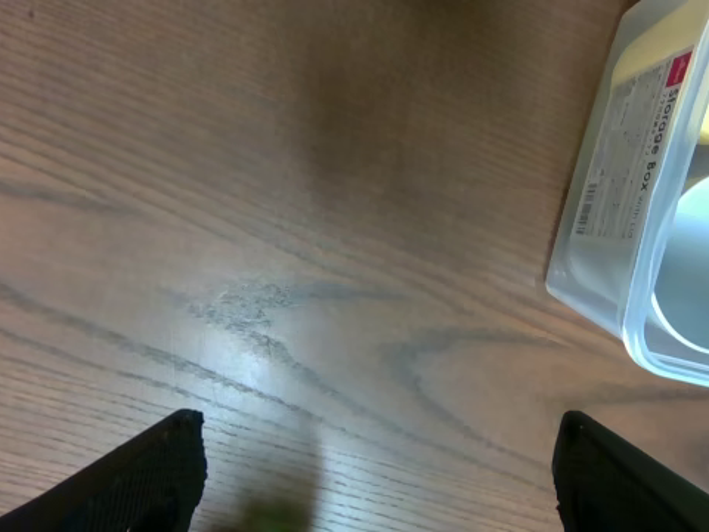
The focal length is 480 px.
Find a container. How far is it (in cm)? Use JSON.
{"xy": [640, 157], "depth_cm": 19.2}
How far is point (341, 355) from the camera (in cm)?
27.0
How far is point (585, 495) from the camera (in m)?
0.08
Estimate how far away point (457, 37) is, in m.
0.25
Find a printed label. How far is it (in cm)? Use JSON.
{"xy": [643, 102], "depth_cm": 20.2}
